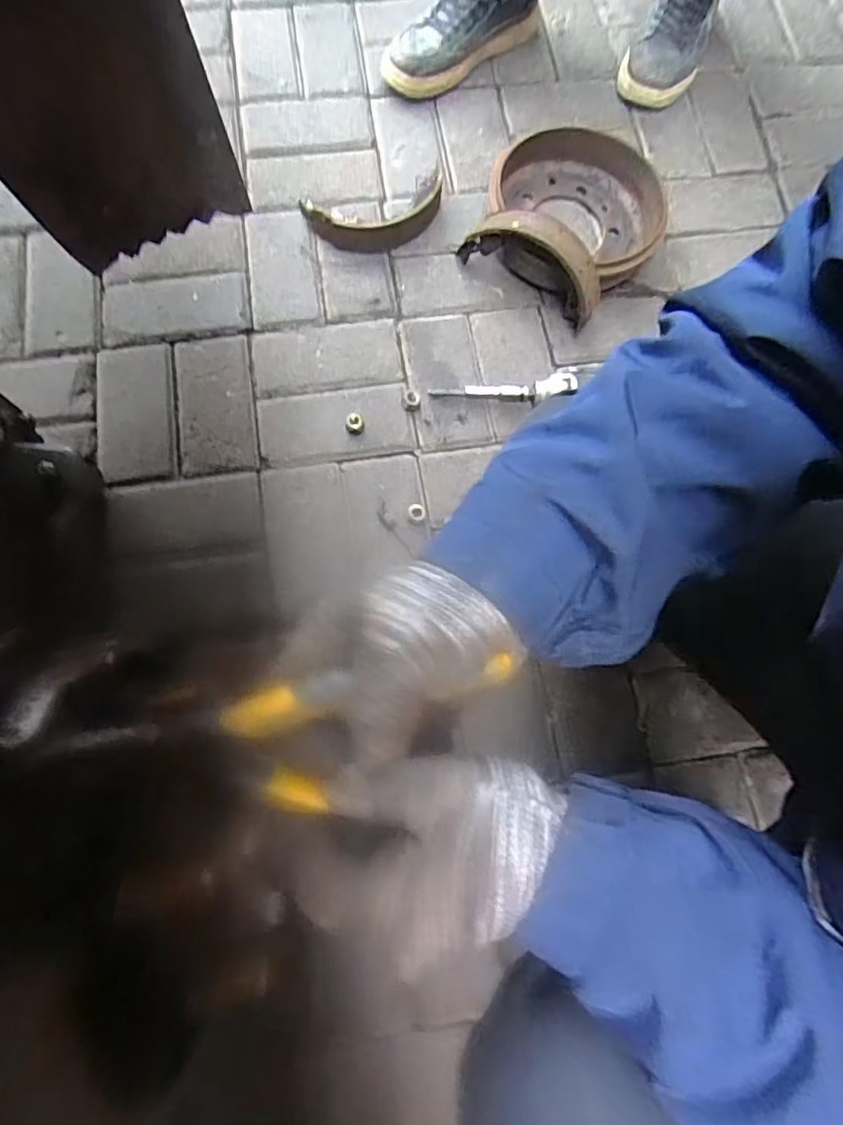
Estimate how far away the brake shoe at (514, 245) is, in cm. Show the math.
Edges: (476, 226), (600, 299)
Actual size across the line of sight ~ 18.6 cm
Apparent size = sqrt((600 - 476)**2 + (299 - 226)**2) = 144 px
Focal length ~ 560 px
Distance from the camera = focal length * actual size / apparent size = 560 * 18.6 / 144 = 72.3 cm
